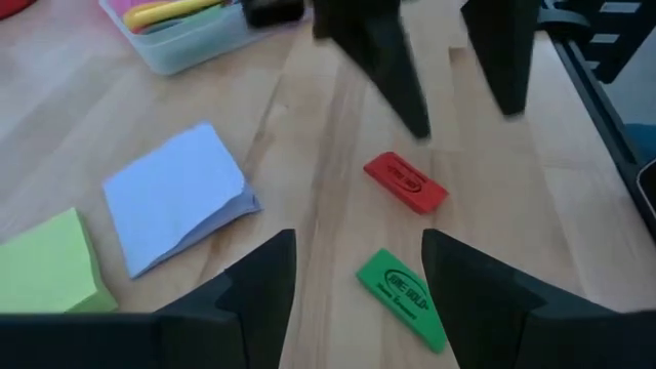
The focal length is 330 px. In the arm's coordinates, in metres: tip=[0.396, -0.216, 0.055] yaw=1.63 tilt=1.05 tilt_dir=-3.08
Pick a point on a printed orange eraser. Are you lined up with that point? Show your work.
Printed orange eraser: pixel (413, 188)
Spot straight below the gripper: (352, 308)
Gap right in the image: about 0.037 m
Gap up in the image: about 0.066 m
Image right, in the arm's axes = (cos(yaw), sin(yaw)) = (cos(1.63), sin(1.63)) = (-0.059, 0.998)
Image up, in the arm's axes = (-sin(yaw), cos(yaw)) = (-0.998, -0.059)
Move = gap right * image right + gap up * image up = 0.037 * (-0.059, 0.998) + 0.066 * (-0.998, -0.059) = (-0.068, 0.033) m
Goal = tip + move = (0.396, -0.216) + (-0.068, 0.033) = (0.328, -0.183) m
Length of the move = sqrt((-0.068)^2 + 0.033^2) = 0.076 m
Lined up (within 0.02 m)? 0.076 >= 0.02, so no
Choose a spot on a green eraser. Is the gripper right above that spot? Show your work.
Green eraser: pixel (391, 281)
Spot straight below the gripper: (352, 308)
Gap right in the image: about 0.018 m
Gap up in the image: about 0.011 m
Image right, in the arm's axes = (cos(yaw), sin(yaw)) = (cos(1.63), sin(1.63)) = (-0.059, 0.998)
Image up, in the arm's axes = (-sin(yaw), cos(yaw)) = (-0.998, -0.059)
Move = gap right * image right + gap up * image up = 0.018 * (-0.059, 0.998) + 0.011 * (-0.998, -0.059) = (-0.012, 0.017) m
Goal = tip + move = (0.396, -0.216) + (-0.012, 0.017) = (0.384, -0.199) m
Length of the move = sqrt((-0.012)^2 + 0.017^2) = 0.021 m
Lined up (within 0.02 m)? 0.021 >= 0.02, so no
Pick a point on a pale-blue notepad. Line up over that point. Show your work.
Pale-blue notepad: pixel (180, 193)
Spot straight below the gripper: (352, 308)
Gap right in the image: about -0.096 m
Gap up in the image: about 0.062 m
Image right, in the arm's axes = (cos(yaw), sin(yaw)) = (cos(1.63), sin(1.63)) = (-0.059, 0.998)
Image up, in the arm's axes = (-sin(yaw), cos(yaw)) = (-0.998, -0.059)
Move = gap right * image right + gap up * image up = -0.096 * (-0.059, 0.998) + 0.062 * (-0.998, -0.059) = (-0.056, -0.099) m
Goal = tip + move = (0.396, -0.216) + (-0.056, -0.099) = (0.340, -0.315) m
Length of the move = sqrt((-0.056)^2 + (-0.099)^2) = 0.114 m
Lined up before the move (within 0.02 m)? 0.114 >= 0.02, so no
